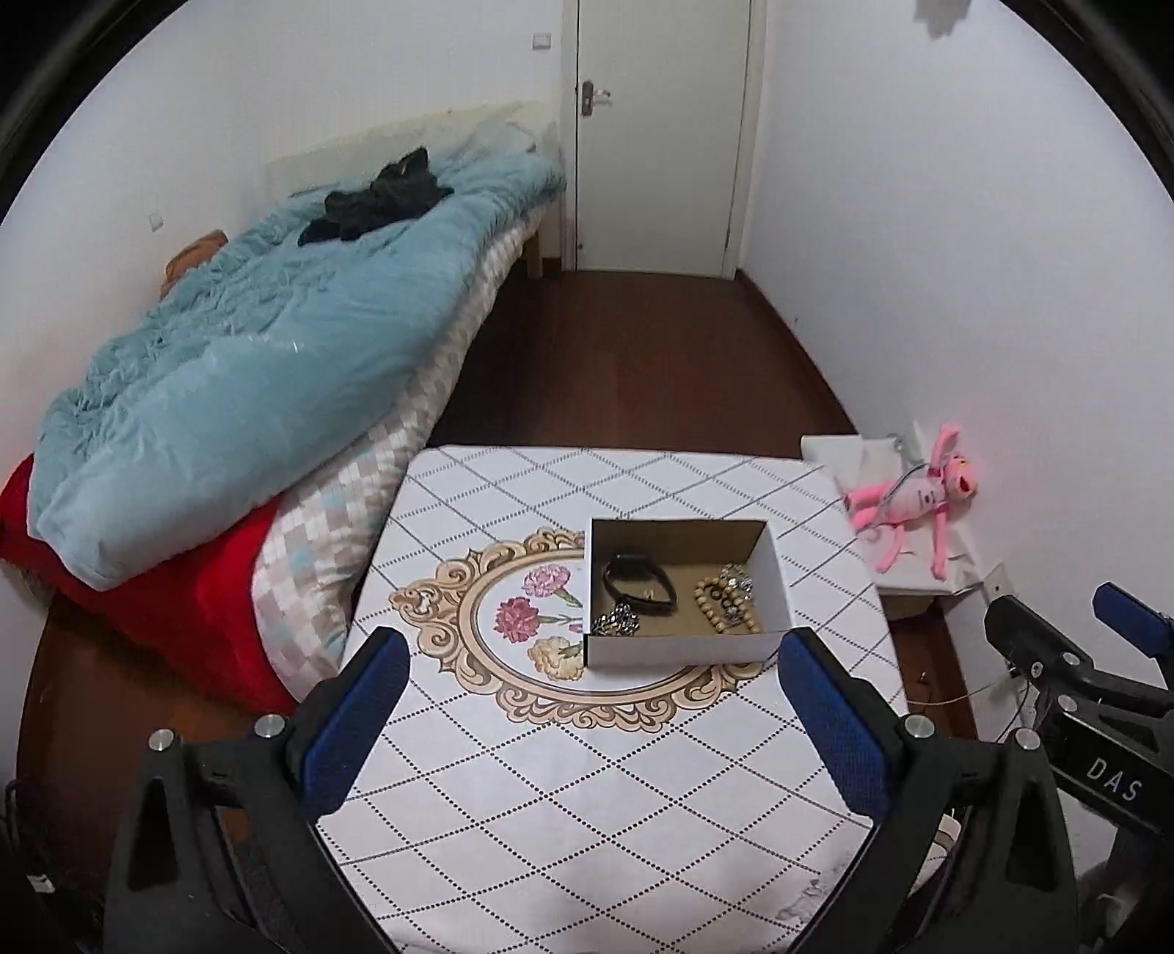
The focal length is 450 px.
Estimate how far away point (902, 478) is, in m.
0.800
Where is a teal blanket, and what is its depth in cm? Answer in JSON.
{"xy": [279, 349], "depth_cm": 43.8}
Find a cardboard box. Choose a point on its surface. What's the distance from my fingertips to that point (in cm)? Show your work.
Where the fingertips would meet: at (590, 615), depth ≈ 13.1 cm
Cardboard box: at (690, 551), depth ≈ 44.3 cm
Forward = object depth - fingertip depth = 44.3 - 13.1 = 31.2 cm
Right of the fingertips ≈ 10.0 cm
Down from the fingertips ≈ 1.9 cm
Straight-line distance = √(forward² + right² + down²) = √(31.2² + 10.0² + 1.9²) = 32.8 cm
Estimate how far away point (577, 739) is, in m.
0.340
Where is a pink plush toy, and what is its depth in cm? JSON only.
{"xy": [947, 481], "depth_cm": 70.5}
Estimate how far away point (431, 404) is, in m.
0.671
